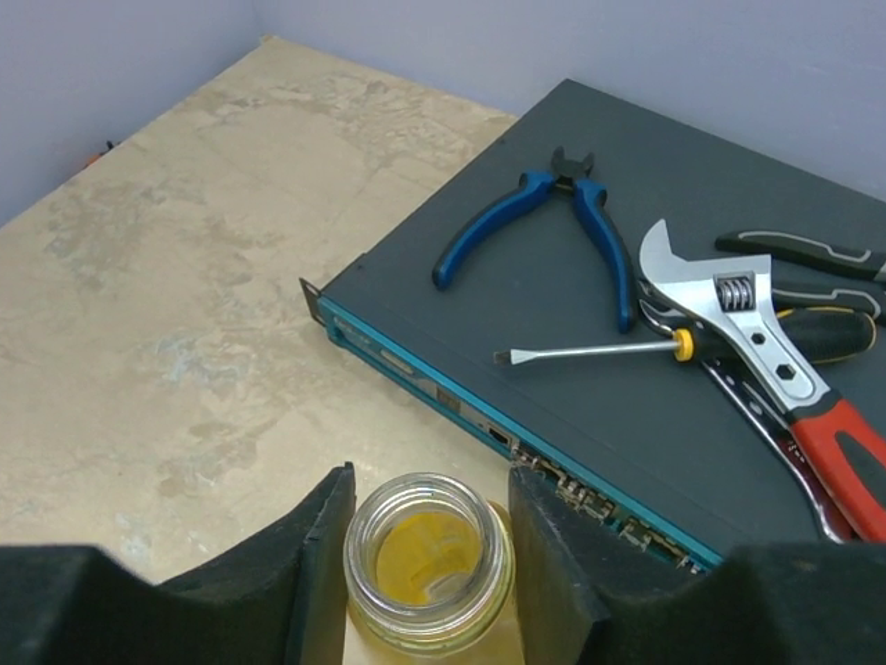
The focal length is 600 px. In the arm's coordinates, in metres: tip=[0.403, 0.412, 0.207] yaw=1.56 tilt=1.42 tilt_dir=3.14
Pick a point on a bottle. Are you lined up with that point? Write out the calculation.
Bottle: at (427, 543)
Spot straight below the gripper: (451, 656)
Offset right in the image ≈ -0.001 m
Offset up in the image ≈ -0.020 m, after correcting for the viewing angle (in raw pixels, the point is above the landing spot)
Image right, in the arm's axes = (cos(yaw), sin(yaw)) = (cos(1.56), sin(1.56)) = (0.011, 1.000)
Image up, in the arm's axes = (-sin(yaw), cos(yaw)) = (-1.000, 0.011)
Move = offset right × image right + offset up × image up = -0.001 × (0.011, 1.000) + (-0.020) × (-1.000, 0.011) = (0.020, -0.001) m
Goal = tip + move = (0.403, 0.412) + (0.020, -0.001) = (0.423, 0.411) m
Distance to move = √(0.020² + (-0.001)²) = 0.02002 m
Lined up (within 0.02 m)? 0.02002 ≥ 0.02, so no
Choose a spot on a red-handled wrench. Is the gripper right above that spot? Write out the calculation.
Red-handled wrench: at (716, 290)
Spot straight below the gripper: (451, 656)
Offset right in the image ≈ 0.144 m
Offset up in the image ≈ 0.154 m
Image right, in the arm's axes = (cos(yaw), sin(yaw)) = (cos(1.56), sin(1.56)) = (0.011, 1.000)
Image up, in the arm's axes = (-sin(yaw), cos(yaw)) = (-1.000, 0.011)
Move = offset right × image right + offset up × image up = 0.144 × (0.011, 1.000) + 0.154 × (-1.000, 0.011) = (-0.152, 0.146) m
Goal = tip + move = (0.403, 0.412) + (-0.152, 0.146) = (0.251, 0.558) m
Distance to move = √((-0.152)² + 0.146²) = 0.211 m
Lined up (within 0.02 m)? 0.211 ≥ 0.02, so no
